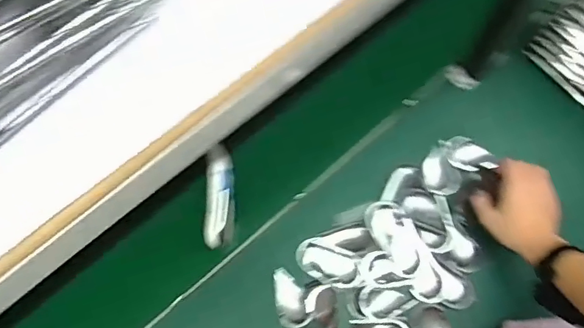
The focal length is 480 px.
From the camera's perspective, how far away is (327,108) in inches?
32.63

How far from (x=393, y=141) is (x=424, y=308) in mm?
442

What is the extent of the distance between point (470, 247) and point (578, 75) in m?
0.34

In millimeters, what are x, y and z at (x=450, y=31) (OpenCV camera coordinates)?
(235, -197, 689)

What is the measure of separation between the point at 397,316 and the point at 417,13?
45.0 cm

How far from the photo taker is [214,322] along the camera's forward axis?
83.2cm

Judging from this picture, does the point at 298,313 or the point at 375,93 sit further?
the point at 375,93

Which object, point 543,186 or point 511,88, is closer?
point 543,186

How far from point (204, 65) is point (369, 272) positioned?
0.46 metres

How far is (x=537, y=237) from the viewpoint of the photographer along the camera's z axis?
0.61 m

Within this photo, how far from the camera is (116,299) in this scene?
0.80 meters

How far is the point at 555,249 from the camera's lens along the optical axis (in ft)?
1.94

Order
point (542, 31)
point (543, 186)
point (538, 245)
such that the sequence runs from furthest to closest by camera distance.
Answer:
point (542, 31) → point (543, 186) → point (538, 245)

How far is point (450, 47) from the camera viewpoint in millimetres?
708

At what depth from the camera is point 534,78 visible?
2.688 feet

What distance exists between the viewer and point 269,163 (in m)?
0.85

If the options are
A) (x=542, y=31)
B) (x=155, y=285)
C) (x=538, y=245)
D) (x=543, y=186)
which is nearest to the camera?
(x=538, y=245)

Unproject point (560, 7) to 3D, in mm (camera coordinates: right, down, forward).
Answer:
(417, -244, 711)

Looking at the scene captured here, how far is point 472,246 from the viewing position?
709 mm

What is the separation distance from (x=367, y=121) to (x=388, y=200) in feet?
0.53

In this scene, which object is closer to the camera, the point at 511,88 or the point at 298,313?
the point at 298,313

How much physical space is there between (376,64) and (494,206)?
293 millimetres

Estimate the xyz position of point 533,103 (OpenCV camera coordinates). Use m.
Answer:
(0.448, -0.113, 0.854)
